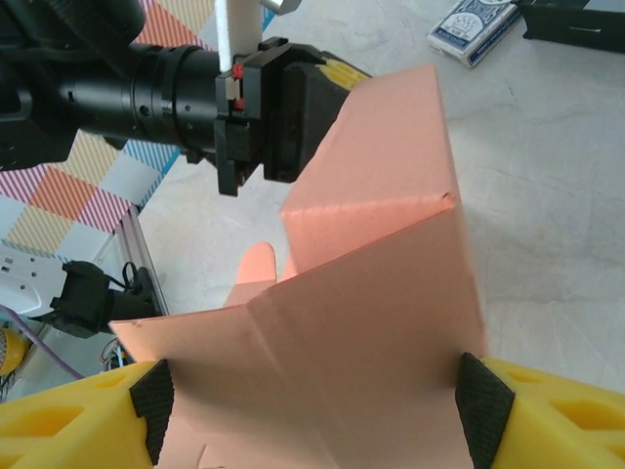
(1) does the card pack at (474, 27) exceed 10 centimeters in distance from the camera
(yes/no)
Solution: Yes.
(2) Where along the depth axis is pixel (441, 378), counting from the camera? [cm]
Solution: 9.3 centimeters.
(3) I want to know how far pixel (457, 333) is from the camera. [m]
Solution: 0.088 meters.
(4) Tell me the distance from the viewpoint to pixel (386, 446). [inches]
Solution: 3.8 inches.
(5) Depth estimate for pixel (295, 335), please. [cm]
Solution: 7.6 centimeters.
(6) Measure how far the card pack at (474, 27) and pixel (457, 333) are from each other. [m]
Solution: 0.363 meters.
